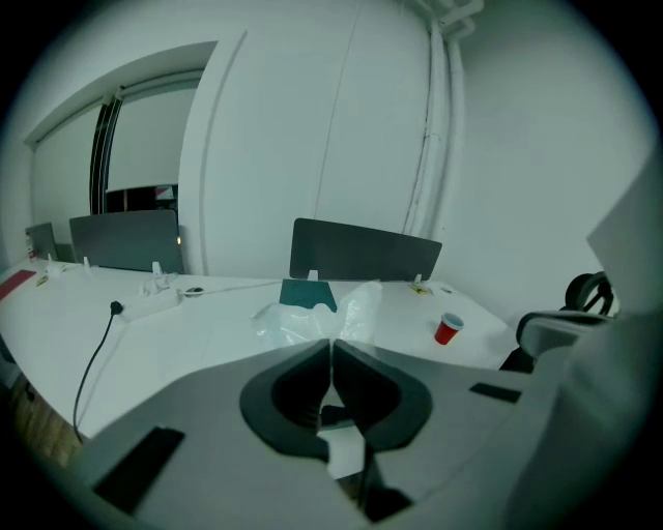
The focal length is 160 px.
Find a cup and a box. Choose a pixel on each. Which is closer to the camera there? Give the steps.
Cup: at (448, 329), depth ≈ 38.1 cm
Box: at (308, 294), depth ≈ 43.8 cm
Compare the depths: 38.1 < 43.8
Closer: cup
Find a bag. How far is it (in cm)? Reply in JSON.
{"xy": [310, 319], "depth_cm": 12.3}
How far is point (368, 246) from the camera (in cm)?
64.8
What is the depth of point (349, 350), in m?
0.090
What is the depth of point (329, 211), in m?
0.661
